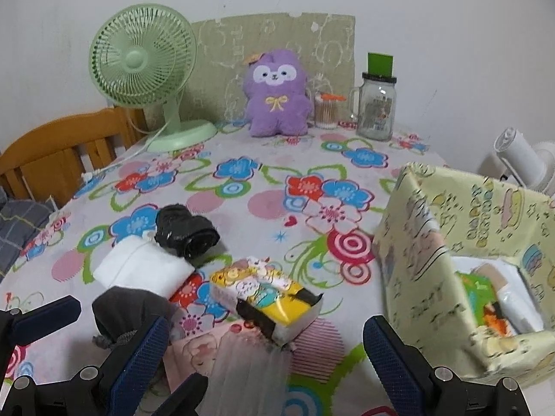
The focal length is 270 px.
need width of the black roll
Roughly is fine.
4 cm
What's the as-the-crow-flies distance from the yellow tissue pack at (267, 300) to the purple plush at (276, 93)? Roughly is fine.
45 cm
